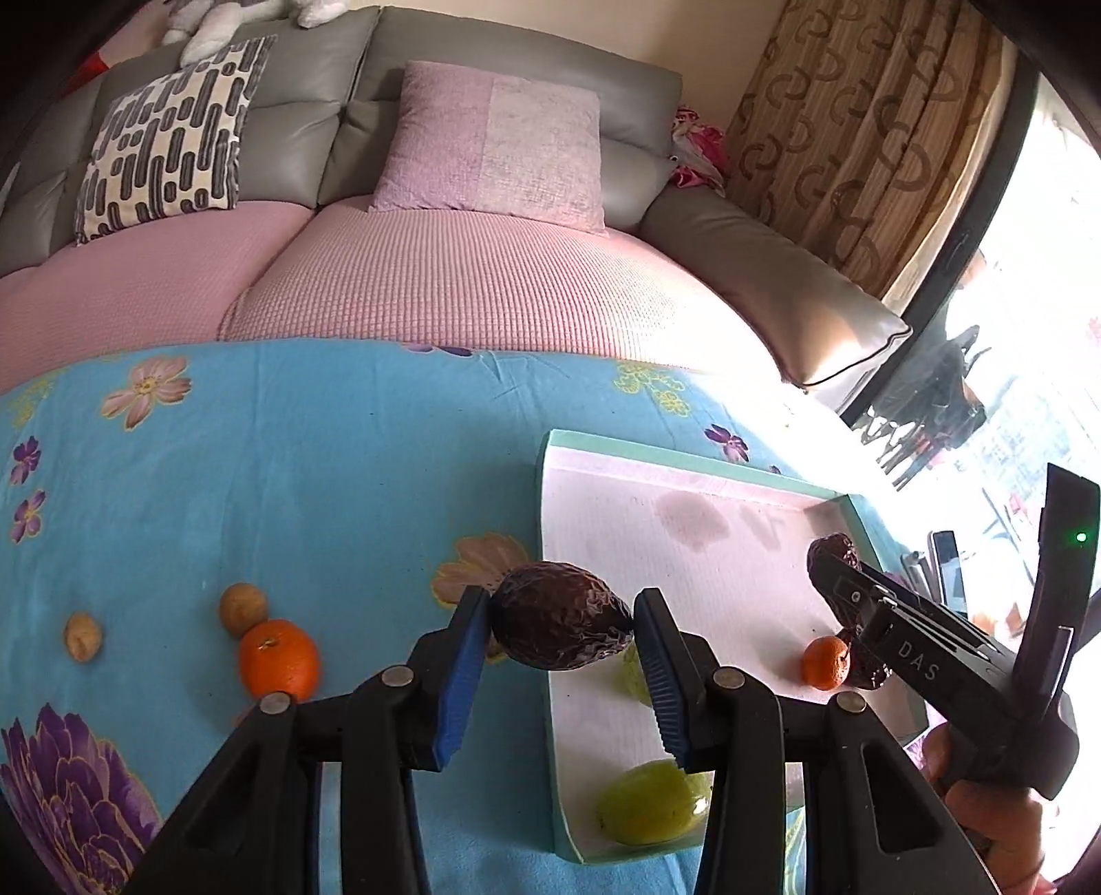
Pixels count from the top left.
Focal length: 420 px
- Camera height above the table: 198 mm
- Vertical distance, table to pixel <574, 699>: 0 mm
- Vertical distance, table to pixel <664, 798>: 39 mm
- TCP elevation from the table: 81 mm
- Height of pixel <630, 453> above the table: 23 mm
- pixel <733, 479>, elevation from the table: 18 mm
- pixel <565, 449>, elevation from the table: 18 mm
